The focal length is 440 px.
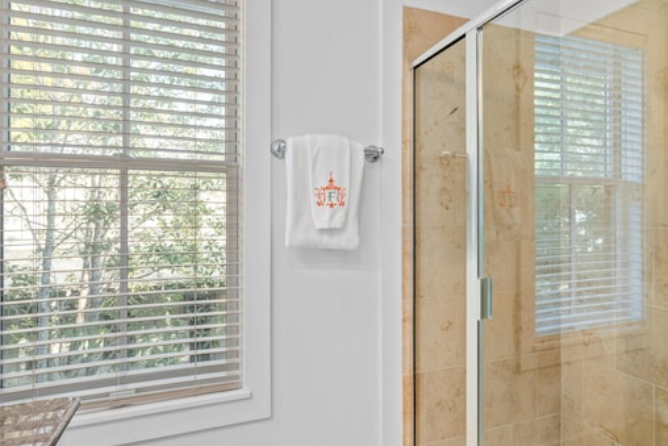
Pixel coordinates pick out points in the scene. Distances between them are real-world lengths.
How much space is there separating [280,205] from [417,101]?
66 cm

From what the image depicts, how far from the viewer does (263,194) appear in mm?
1483

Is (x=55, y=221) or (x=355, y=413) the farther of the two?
(x=355, y=413)

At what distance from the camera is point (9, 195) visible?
1275 millimetres

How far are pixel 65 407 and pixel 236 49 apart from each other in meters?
1.13

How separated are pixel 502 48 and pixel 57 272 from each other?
4.88 feet

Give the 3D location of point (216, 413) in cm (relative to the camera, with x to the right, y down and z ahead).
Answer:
(-37, 61, 143)

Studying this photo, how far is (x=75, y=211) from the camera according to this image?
4.34 feet

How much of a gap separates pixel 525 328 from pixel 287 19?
4.34 feet

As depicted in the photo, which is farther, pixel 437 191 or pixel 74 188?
pixel 437 191

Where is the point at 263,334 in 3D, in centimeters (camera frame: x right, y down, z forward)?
(-23, 37, 148)

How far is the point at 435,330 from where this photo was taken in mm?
1596

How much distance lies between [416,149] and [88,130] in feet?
3.59

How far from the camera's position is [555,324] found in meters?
1.43

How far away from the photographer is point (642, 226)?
3.73 feet

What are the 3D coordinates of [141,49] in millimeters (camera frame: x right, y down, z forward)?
(-601, -544, 1395)

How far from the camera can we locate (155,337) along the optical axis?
55.6 inches

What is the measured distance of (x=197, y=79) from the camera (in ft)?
4.60

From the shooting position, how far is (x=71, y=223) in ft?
4.33

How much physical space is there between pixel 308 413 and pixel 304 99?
1102 mm
